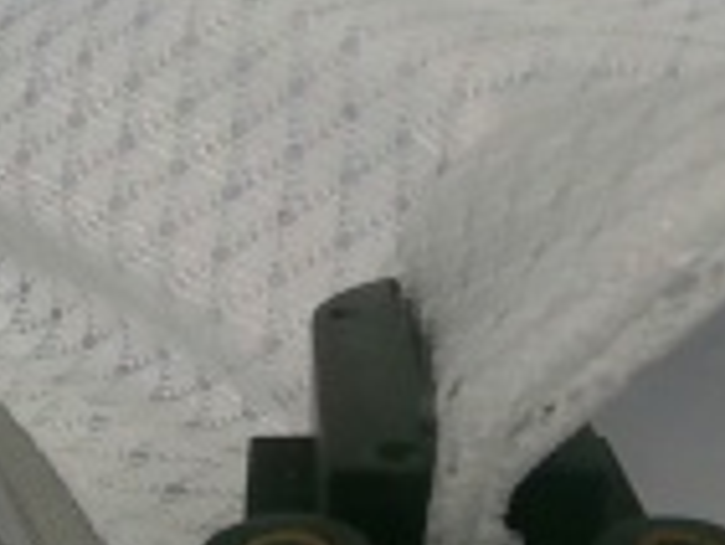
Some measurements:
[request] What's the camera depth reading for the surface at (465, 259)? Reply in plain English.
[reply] Approximately 10.8 centimetres.
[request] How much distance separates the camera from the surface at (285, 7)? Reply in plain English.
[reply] Estimated at 15.5 centimetres.
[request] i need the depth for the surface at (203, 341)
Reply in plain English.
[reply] It's about 14.4 centimetres away.
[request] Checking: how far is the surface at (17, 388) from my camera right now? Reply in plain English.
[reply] Roughly 15.3 centimetres from the viewpoint.
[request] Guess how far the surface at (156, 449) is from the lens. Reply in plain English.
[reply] Somewhere near 14.0 centimetres.
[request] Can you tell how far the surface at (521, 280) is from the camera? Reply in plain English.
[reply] Somewhere near 9.7 centimetres.
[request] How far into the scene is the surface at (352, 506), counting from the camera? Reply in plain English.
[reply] Its depth is about 8.0 centimetres.
